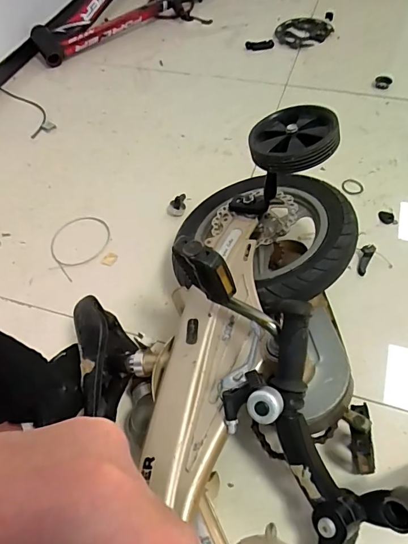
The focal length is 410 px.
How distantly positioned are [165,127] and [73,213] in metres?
0.32

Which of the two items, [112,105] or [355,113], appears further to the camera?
[112,105]

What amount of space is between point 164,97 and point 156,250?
0.52m

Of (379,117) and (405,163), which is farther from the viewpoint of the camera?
(379,117)

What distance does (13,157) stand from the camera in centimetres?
95.0

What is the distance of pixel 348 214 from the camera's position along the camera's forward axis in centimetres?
60.7

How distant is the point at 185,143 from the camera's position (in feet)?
3.19

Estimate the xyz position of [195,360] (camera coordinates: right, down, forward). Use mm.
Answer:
(-11, 109, 506)

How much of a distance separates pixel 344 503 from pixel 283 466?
0.09 meters

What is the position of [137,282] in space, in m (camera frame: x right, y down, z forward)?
(-0.120, 0.019, 0.743)

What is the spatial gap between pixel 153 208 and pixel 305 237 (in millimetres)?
307

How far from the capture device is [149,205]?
843 mm

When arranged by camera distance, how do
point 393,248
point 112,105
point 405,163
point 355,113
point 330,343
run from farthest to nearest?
point 112,105 → point 355,113 → point 405,163 → point 393,248 → point 330,343

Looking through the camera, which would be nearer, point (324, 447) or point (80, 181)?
point (324, 447)

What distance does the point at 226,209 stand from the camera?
2.213 feet

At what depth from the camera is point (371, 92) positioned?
41.49 inches

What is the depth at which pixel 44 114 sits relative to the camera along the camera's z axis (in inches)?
40.18

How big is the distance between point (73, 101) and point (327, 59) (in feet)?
2.35

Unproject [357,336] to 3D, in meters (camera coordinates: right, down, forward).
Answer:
(0.241, 0.101, 0.642)

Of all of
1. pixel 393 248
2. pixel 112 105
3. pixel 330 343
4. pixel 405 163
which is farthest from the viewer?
pixel 112 105

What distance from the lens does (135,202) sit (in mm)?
853

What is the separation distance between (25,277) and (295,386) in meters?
0.55

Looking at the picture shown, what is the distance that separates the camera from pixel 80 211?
2.764ft
